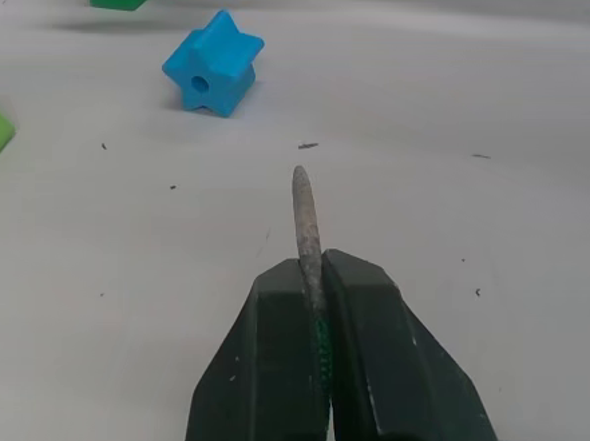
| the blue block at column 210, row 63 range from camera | 0.19 m. |
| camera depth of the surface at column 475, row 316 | 0.14 m. |
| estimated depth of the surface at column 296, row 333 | 0.07 m. |
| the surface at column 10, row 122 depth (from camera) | 0.22 m. |
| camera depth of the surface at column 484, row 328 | 0.14 m. |
